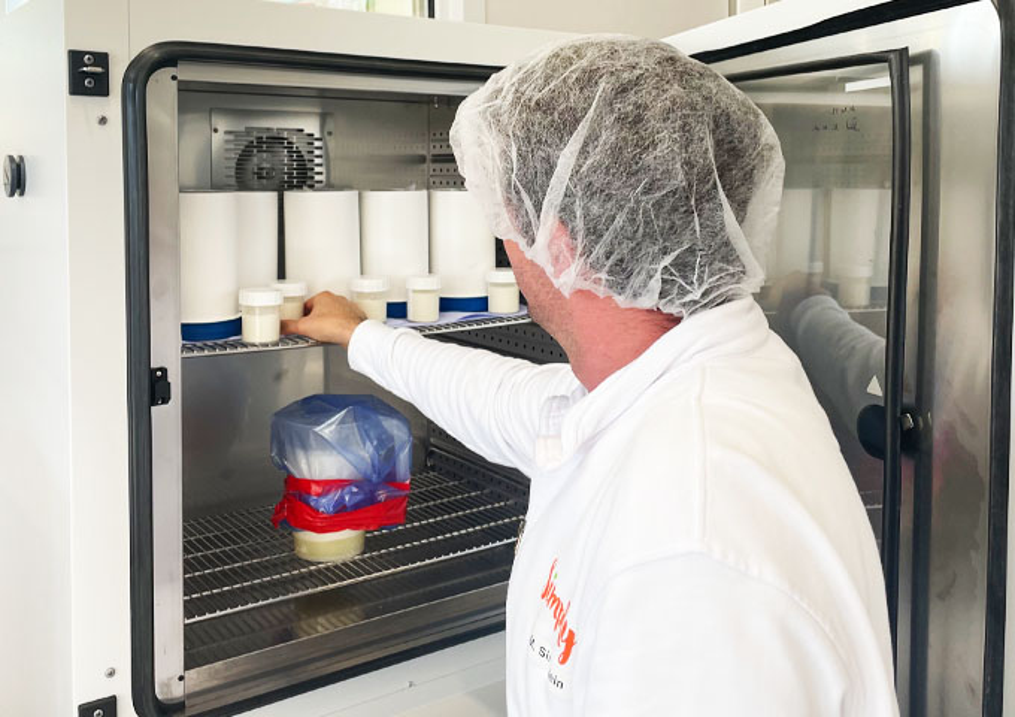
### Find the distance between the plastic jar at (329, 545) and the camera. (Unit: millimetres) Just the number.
2147

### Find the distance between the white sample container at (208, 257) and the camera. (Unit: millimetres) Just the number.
1906

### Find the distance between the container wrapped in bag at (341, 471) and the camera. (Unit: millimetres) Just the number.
2129

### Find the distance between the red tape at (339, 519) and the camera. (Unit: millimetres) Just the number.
2127

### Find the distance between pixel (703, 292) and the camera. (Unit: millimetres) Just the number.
1590

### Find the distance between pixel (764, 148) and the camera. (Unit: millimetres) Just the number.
1590

